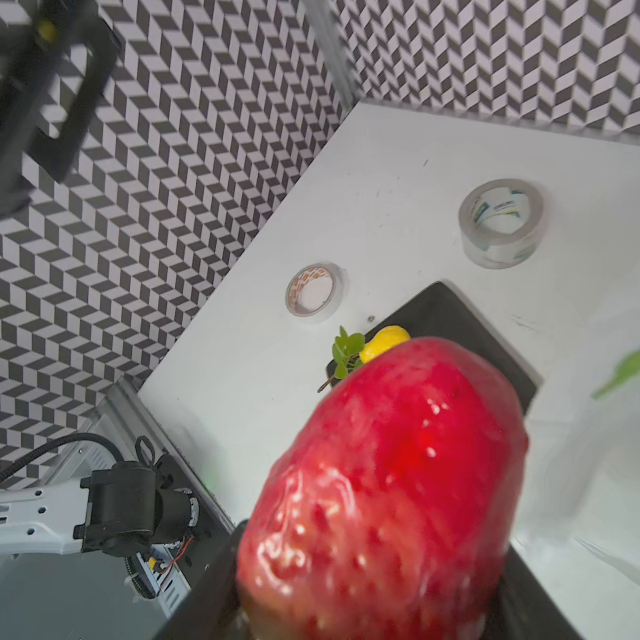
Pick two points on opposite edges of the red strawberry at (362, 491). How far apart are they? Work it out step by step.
True size: about 4.8 cm
Endpoints: (271, 471), (511, 524)
Apparent size = sqrt((511 - 271)^2 + (524 - 471)^2) = 246 px
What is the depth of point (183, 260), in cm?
68.0
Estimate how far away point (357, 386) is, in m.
0.078
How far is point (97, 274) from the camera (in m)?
0.578
